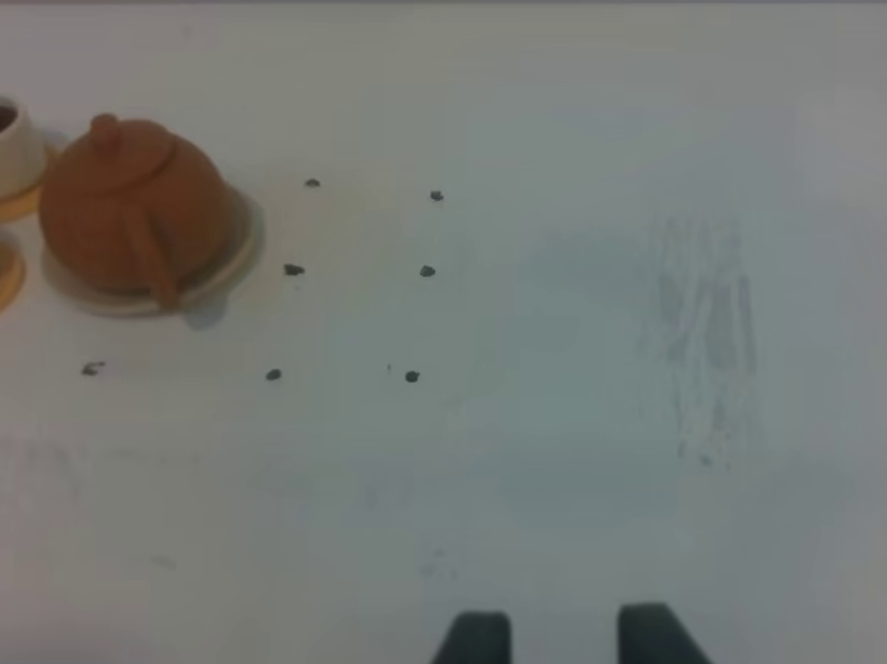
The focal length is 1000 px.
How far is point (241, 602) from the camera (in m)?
0.404
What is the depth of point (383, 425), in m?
0.457
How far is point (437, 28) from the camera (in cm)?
65.2
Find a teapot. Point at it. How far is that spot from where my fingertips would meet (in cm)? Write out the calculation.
Where the fingertips would meet: at (543, 648), depth ≈ 12.0 cm
Teapot: at (132, 205), depth ≈ 46.5 cm
Ahead = object depth - fingertip depth = 46.5 - 12.0 = 34.5 cm
Right of the fingertips ≈ -18.2 cm
Down from the fingertips ≈ -11.9 cm
Straight-line distance = √(ahead² + right² + down²) = √(34.5² + (-18.2)² + (-11.9)²) = 40.8 cm
